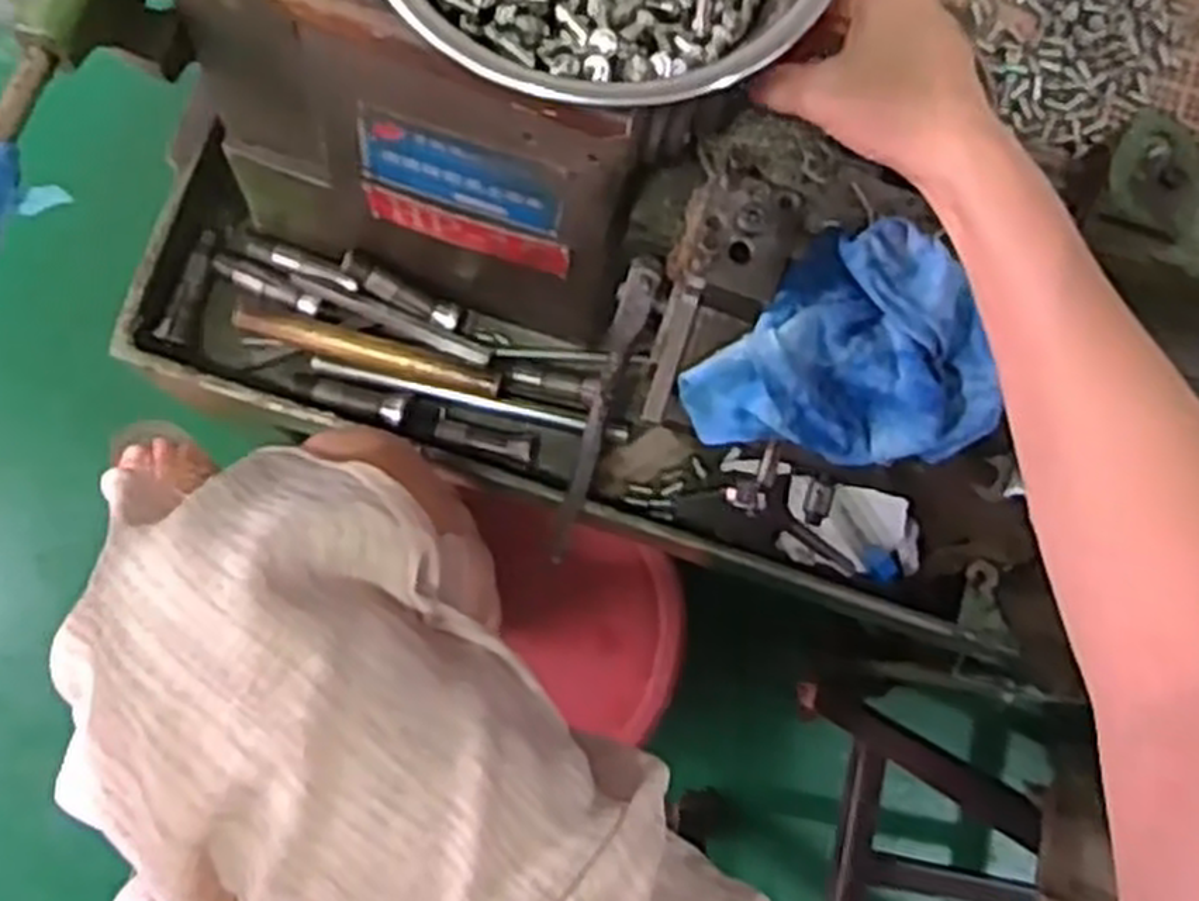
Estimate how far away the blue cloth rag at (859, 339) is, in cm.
46.3
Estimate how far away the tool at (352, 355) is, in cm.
65.2
